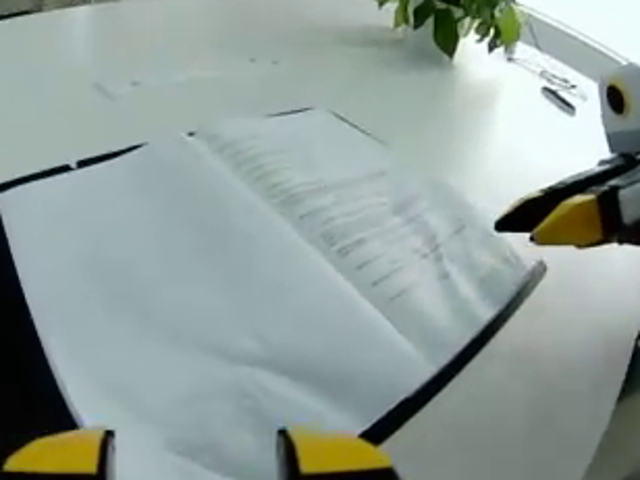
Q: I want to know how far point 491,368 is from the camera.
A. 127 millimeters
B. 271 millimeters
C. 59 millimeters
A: B.
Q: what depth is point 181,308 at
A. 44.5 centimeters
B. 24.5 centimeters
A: B.
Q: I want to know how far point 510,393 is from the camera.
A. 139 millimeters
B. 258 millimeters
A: B.
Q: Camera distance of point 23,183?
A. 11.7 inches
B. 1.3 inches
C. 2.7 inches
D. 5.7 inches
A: A.
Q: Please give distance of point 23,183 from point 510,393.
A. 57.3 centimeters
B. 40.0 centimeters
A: B.
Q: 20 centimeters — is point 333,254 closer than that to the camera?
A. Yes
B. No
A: B.
